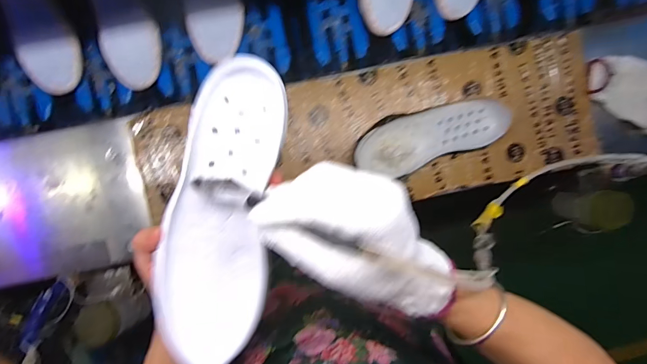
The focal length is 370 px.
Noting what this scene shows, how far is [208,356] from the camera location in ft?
0.954

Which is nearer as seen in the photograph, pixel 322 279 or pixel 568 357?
pixel 322 279

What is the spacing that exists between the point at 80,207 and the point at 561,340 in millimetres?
672

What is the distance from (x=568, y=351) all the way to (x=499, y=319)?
7.2 cm

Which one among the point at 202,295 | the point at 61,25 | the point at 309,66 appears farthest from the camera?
the point at 309,66

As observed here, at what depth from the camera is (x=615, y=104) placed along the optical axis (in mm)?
677

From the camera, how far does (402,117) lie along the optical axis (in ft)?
2.013

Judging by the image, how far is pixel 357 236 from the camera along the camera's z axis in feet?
0.774

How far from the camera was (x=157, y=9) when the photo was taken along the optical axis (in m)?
0.592

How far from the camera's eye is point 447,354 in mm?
488

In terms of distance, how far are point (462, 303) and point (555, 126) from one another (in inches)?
20.20

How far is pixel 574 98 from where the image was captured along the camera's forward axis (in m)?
0.663

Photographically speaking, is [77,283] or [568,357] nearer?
[568,357]

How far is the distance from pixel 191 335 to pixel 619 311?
5.375 ft

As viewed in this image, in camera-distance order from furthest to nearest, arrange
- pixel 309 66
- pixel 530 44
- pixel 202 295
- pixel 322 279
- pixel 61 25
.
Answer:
pixel 309 66 > pixel 530 44 > pixel 61 25 > pixel 202 295 > pixel 322 279

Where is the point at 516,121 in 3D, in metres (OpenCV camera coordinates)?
(0.328, -0.102, 0.648)

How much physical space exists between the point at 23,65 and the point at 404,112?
0.627 m

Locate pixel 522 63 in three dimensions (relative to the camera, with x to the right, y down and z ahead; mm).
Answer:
(340, -203, 656)

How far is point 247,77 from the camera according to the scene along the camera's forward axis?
31.3cm

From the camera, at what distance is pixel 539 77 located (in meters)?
0.659

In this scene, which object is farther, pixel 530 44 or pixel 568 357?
pixel 530 44

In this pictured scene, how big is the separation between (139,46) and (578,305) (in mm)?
1658

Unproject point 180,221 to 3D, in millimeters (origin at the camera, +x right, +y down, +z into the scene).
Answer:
(-120, 33, 301)
